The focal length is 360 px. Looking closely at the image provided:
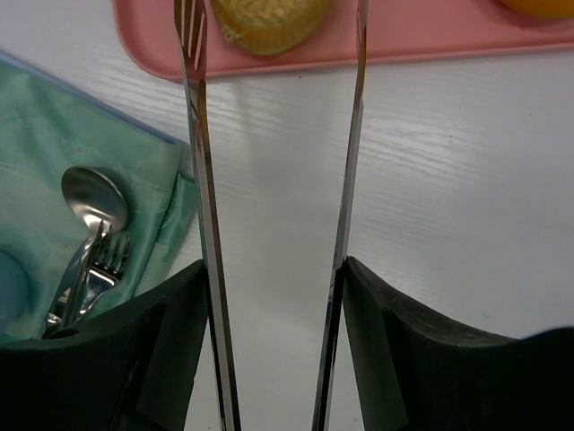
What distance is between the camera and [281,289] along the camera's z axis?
0.254 meters

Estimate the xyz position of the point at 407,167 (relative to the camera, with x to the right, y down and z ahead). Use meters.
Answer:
(0.078, -0.033, 0.232)

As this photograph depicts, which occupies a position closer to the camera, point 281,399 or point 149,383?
point 149,383

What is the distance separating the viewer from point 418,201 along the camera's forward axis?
23.6cm

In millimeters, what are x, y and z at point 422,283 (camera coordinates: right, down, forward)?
(94, 46, 248)

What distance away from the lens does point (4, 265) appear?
0.803 feet

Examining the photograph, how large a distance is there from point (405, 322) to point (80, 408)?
0.065 metres

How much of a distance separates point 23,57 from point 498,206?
325 millimetres

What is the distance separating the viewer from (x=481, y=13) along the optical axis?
0.689 feet

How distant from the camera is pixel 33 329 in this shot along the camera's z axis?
26.6 centimetres

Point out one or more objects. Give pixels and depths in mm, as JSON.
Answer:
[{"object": "green napkin", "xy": [73, 162], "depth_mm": 233}, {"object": "spoon", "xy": [94, 202], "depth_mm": 226}, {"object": "round golden-yellow bun", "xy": [270, 21], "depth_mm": 183}, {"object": "fork", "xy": [100, 270], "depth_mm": 247}, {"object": "pink tray", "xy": [421, 40], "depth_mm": 214}]

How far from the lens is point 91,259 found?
24.6 centimetres

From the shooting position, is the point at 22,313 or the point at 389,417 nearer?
the point at 389,417

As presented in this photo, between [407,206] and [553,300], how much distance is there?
0.414 ft

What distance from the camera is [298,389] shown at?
0.270m

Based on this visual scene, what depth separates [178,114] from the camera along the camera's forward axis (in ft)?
0.758

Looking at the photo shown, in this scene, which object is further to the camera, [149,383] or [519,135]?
[519,135]

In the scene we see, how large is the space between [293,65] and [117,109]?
0.118 m
